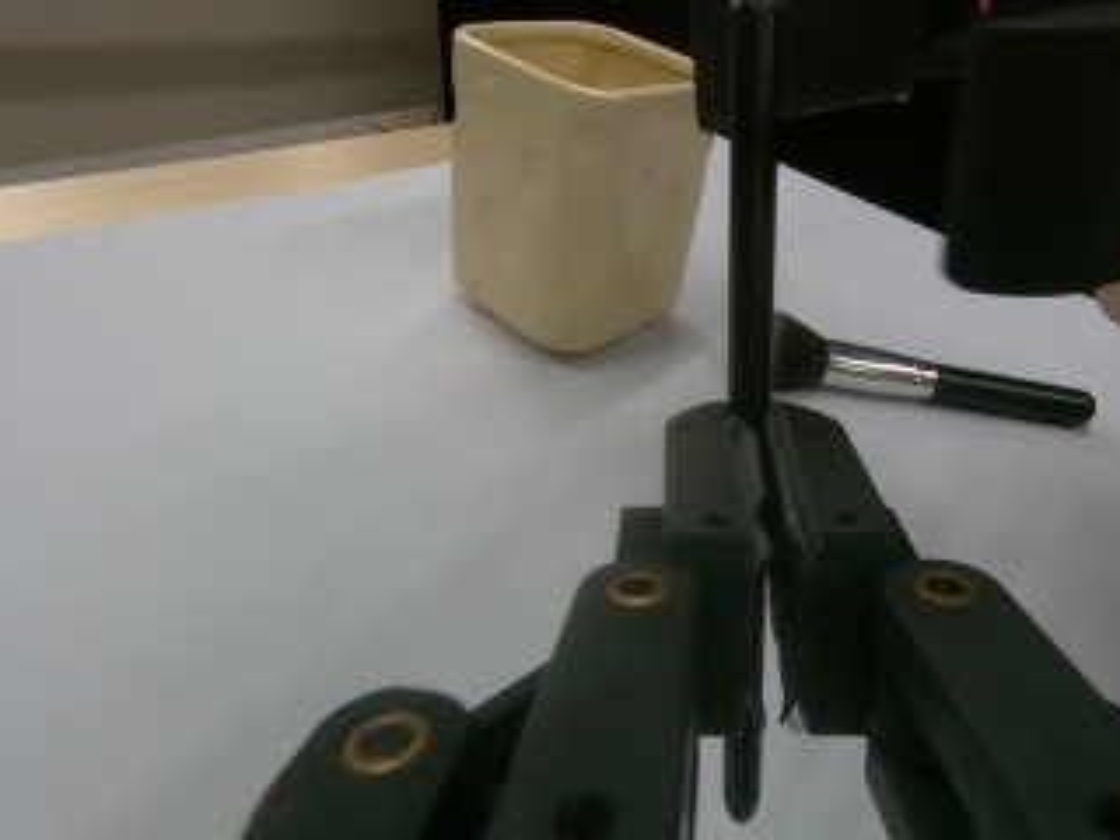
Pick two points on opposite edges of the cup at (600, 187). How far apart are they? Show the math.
Physical size ≈ 9.5 cm
Edge pixels: (453, 187), (701, 187)
Apparent size = 701 - 453 = 248 px
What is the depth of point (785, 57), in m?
0.105
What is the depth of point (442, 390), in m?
0.280
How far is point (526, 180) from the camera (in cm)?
26.7
